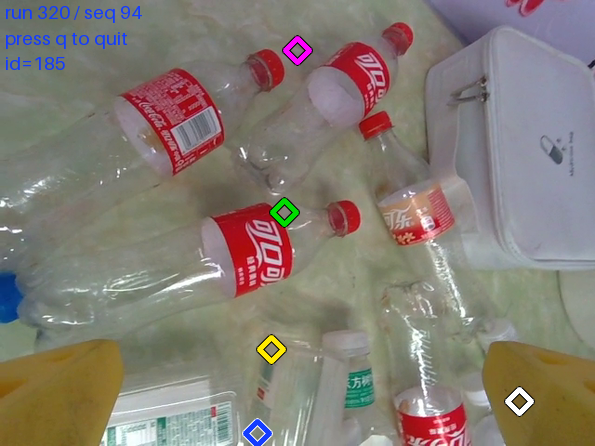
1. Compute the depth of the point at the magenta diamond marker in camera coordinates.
Roughly 359 millimeters from the viewpoint.
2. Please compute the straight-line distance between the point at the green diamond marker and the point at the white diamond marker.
Just about 210 millimeters.
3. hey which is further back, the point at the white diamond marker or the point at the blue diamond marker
The point at the blue diamond marker lies farther out.
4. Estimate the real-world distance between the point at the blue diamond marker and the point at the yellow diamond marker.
Around 59 millimeters, point to point.
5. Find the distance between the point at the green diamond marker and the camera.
Its depth is about 275 millimeters.
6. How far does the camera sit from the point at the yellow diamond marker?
Maybe 287 millimeters.
